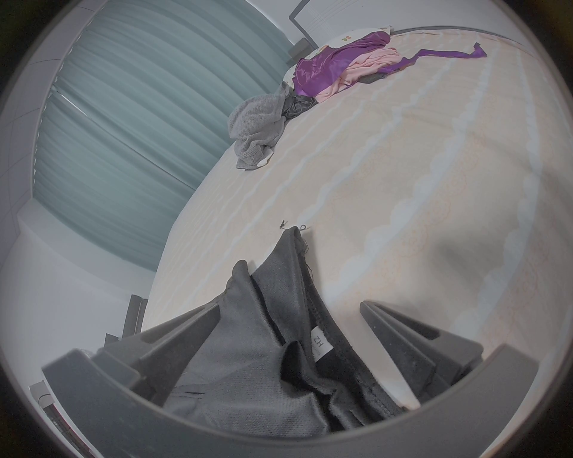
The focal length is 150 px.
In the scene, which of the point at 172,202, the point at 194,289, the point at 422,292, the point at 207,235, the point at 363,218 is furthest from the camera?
the point at 172,202

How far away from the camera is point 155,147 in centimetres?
106.3

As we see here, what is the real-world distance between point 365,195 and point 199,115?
158.0 cm

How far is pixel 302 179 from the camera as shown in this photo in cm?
19.2

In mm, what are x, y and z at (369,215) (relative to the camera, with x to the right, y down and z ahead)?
(65, -11, 112)

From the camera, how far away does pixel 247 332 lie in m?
0.12

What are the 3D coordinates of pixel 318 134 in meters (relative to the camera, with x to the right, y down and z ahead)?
(0.053, -0.155, 0.226)

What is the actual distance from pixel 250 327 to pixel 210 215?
0.36m

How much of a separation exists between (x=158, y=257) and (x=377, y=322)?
2599mm

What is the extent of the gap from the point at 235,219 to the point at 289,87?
40.9cm

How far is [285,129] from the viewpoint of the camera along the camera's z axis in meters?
0.35

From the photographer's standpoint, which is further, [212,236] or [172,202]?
[172,202]

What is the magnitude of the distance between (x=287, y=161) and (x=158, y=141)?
158.2 cm

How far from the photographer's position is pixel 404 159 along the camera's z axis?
4.26 inches

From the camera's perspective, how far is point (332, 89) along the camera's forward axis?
27.4cm

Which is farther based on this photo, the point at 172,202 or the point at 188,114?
the point at 172,202

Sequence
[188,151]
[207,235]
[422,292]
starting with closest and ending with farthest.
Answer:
1. [422,292]
2. [207,235]
3. [188,151]

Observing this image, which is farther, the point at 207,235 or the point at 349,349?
the point at 207,235

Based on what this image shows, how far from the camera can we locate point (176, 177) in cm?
131.9

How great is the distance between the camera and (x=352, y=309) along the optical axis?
9.0cm

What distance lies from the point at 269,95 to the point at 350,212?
1.337ft

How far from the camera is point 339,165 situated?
0.522ft

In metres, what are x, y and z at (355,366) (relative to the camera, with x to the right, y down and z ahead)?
(0.041, 0.080, 0.068)
